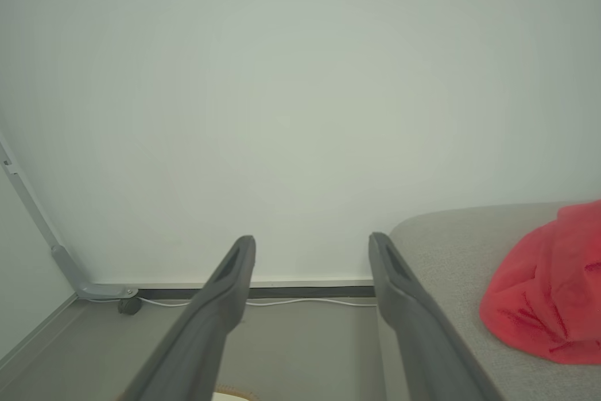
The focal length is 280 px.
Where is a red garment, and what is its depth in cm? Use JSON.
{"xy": [572, 292], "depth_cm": 21.8}
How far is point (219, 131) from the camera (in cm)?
67.9
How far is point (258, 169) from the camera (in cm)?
71.4
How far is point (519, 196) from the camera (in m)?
0.665
